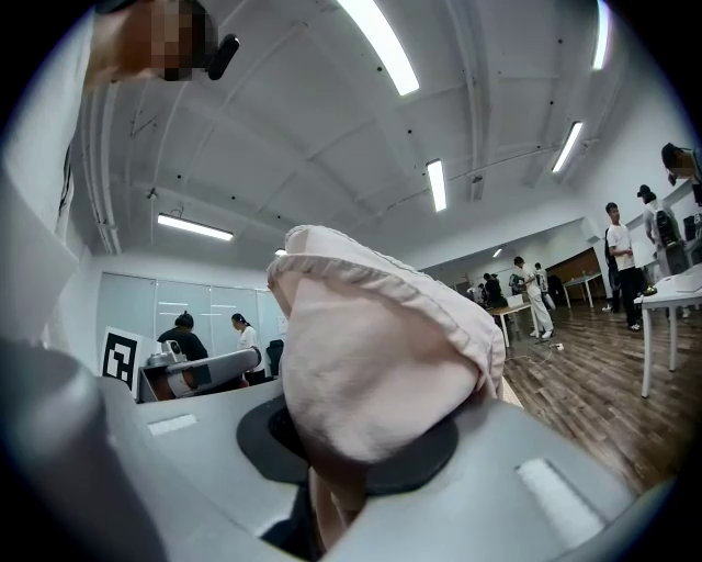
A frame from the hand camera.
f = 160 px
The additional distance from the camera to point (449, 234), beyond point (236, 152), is 168 centimeters.
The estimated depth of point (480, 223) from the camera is 300 centimeters.
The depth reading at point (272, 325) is 367 centimeters.
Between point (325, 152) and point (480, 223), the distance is 345 centimeters.
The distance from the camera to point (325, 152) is 212 centimeters.
